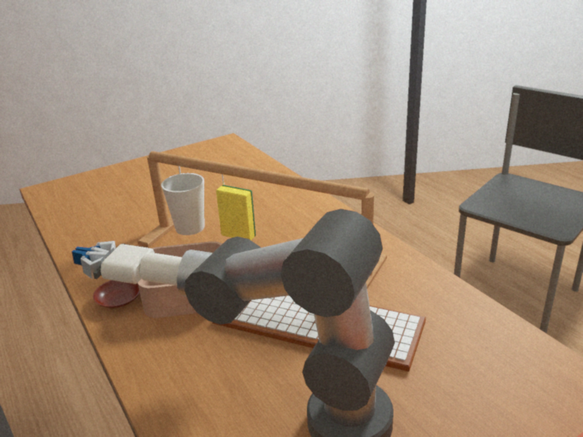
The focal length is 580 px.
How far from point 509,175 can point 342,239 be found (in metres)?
2.06

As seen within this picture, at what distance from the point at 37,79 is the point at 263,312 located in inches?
106.12

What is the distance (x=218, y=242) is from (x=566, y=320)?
1.80m

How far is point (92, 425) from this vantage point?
6.650ft

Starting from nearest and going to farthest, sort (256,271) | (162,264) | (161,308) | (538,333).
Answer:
1. (256,271)
2. (162,264)
3. (538,333)
4. (161,308)

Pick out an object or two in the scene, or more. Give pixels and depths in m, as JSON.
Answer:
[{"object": "cup", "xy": [185, 202], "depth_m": 1.192}]

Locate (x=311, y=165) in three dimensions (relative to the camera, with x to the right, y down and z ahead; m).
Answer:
(0.123, -0.324, 3.564)

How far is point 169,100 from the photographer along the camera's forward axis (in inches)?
129.96

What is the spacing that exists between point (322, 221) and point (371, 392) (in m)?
0.22

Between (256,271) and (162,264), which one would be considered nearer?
(256,271)

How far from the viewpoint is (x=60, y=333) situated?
2463 millimetres

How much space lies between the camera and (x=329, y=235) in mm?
680

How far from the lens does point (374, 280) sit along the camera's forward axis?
1144mm

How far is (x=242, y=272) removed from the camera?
2.632 feet

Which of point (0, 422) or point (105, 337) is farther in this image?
point (0, 422)

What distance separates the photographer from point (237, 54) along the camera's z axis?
10.501ft

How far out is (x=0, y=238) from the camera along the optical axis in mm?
3188

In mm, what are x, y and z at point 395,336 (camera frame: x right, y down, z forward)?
(175, 198, 977)
